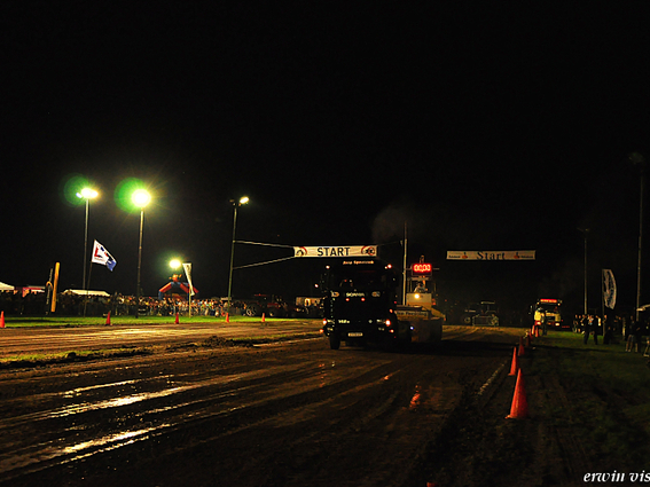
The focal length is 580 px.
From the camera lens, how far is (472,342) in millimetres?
29352

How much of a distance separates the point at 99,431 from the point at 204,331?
2479cm

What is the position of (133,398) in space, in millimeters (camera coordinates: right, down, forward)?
(-3225, 2609, 9624)

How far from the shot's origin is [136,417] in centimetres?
802

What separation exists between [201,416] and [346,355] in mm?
11223

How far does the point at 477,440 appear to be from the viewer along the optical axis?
731 cm

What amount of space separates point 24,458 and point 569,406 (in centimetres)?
863

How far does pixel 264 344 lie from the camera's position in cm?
2329

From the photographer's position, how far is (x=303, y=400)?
10001mm

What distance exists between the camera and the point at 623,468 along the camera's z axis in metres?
6.19

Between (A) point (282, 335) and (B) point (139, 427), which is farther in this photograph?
(A) point (282, 335)

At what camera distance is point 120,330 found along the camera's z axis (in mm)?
28967

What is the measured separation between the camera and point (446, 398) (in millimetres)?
10746

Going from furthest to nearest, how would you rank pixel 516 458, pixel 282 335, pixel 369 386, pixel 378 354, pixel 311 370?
pixel 282 335 > pixel 378 354 > pixel 311 370 > pixel 369 386 > pixel 516 458

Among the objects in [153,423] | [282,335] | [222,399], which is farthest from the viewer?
[282,335]

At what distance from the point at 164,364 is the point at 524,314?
65.8 meters

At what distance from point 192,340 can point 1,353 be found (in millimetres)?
8706

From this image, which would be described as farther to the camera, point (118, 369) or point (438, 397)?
point (118, 369)

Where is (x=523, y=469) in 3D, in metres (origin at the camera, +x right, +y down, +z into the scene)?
(2.06, 2.35, 6.05)

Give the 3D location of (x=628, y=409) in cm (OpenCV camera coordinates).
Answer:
(518, 284, 996)

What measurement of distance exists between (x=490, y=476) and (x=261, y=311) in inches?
2176

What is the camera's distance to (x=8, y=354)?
15275 millimetres

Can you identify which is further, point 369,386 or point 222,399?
point 369,386
